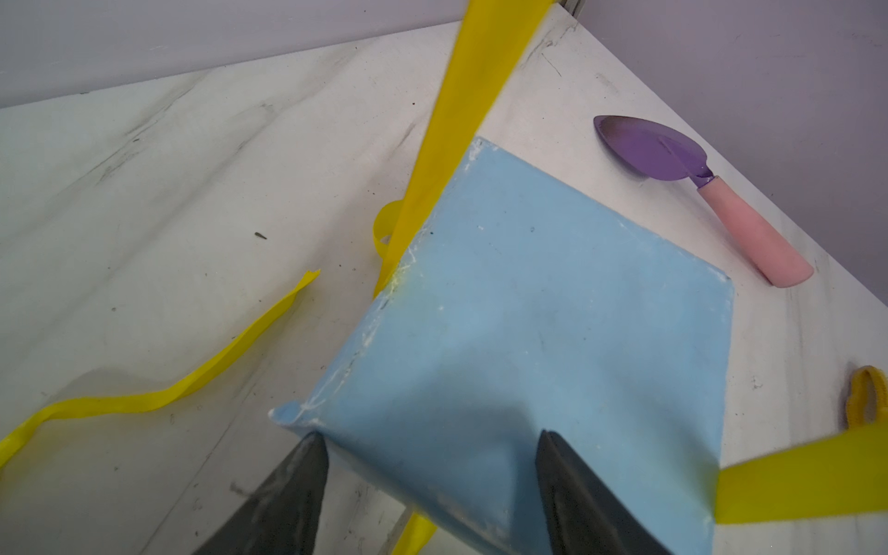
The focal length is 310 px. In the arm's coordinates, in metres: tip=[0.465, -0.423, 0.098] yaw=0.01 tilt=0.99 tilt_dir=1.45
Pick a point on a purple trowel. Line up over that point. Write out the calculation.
Purple trowel: at (655, 149)
Spot straight below the gripper: (437, 449)
Error right in the image ≈ 0.207 m
Error up in the image ≈ 0.222 m
Image right, in the arm's axes = (cos(yaw), sin(yaw)) = (cos(0.01), sin(0.01)) = (1.000, 0.010)
Image up, in the arm's axes = (-sin(yaw), cos(yaw)) = (-0.010, 1.000)
Move = error right · image right + error up · image up = 0.207 · (1.000, 0.010) + 0.222 · (-0.010, 1.000) = (0.205, 0.224) m
Goal = tip + move = (0.465, -0.423) + (0.205, 0.224) = (0.670, -0.199) m
Length of the move = √(0.205² + 0.224²) = 0.304 m
Lined up already (within 0.02 m)? 0.304 ≥ 0.02, so no
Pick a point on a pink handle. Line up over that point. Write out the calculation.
Pink handle: at (763, 243)
Spot straight below the gripper: (437, 449)
Error right in the image ≈ 0.283 m
Error up in the image ≈ 0.140 m
Image right, in the arm's axes = (cos(yaw), sin(yaw)) = (cos(0.01), sin(0.01)) = (1.000, 0.010)
Image up, in the arm's axes = (-sin(yaw), cos(yaw)) = (-0.010, 1.000)
Move = error right · image right + error up · image up = 0.283 · (1.000, 0.010) + 0.140 · (-0.010, 1.000) = (0.282, 0.143) m
Goal = tip + move = (0.465, -0.423) + (0.282, 0.143) = (0.747, -0.280) m
Length of the move = √(0.282² + 0.143²) = 0.316 m
Lined up already (within 0.02 m)? 0.316 ≥ 0.02, so no
